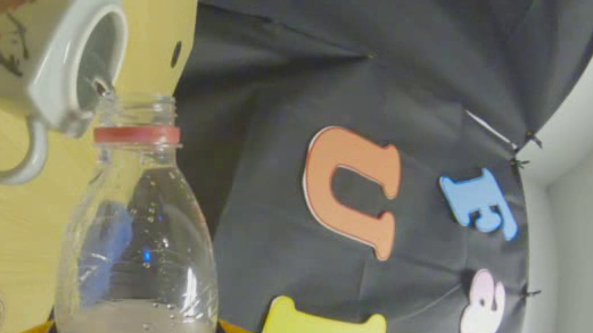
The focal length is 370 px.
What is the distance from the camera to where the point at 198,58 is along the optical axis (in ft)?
2.879

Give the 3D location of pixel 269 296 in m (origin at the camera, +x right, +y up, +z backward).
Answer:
(-0.036, -0.280, -0.666)

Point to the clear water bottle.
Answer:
[137,261]

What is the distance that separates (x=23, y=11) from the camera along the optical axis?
7.8 centimetres

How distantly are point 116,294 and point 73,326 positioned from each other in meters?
0.021

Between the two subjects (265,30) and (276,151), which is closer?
(276,151)

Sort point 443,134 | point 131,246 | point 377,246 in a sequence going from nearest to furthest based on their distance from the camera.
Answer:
1. point 131,246
2. point 377,246
3. point 443,134

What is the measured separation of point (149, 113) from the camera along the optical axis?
106mm

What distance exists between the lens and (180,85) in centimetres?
80.5

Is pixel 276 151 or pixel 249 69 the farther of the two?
pixel 249 69

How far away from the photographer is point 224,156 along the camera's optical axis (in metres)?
0.747

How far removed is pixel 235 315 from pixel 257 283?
8.2cm

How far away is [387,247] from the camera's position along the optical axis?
87.0 centimetres

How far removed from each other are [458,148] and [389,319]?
708 millimetres

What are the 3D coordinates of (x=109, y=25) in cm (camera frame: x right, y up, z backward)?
(-6.5, 6.2, -11.4)

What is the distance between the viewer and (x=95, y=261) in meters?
0.094

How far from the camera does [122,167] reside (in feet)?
0.337

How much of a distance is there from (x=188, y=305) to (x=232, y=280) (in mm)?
575
